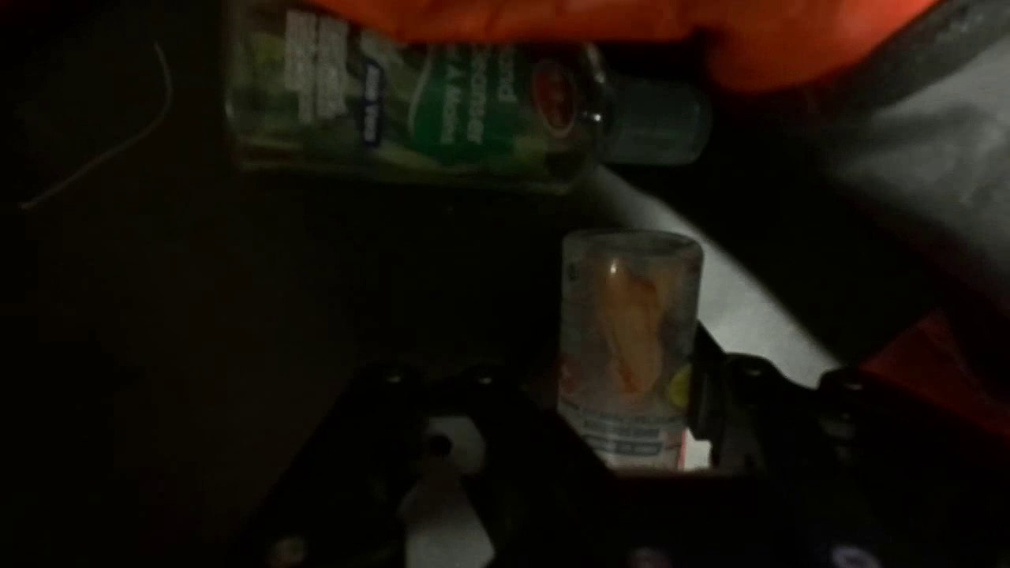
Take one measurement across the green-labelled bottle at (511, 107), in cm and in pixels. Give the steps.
Actual size ≈ 11.5 cm
Edges: (226, 81), (710, 126)
Size in the image = √((710 − 226)² + (126 − 81)²) = 486 px
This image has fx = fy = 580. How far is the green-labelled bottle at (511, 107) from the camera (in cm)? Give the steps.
Distance from the camera = focal length × actual size ÷ size in the image = 580 × 11.5 ÷ 486 = 13.7 cm
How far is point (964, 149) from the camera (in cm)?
10.3
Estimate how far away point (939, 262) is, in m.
0.117
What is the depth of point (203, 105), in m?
0.137
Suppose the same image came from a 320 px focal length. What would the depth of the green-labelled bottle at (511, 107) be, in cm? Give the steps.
Distance from the camera = focal length × actual size ÷ size in the image = 320 × 11.5 ÷ 486 = 7.6 cm
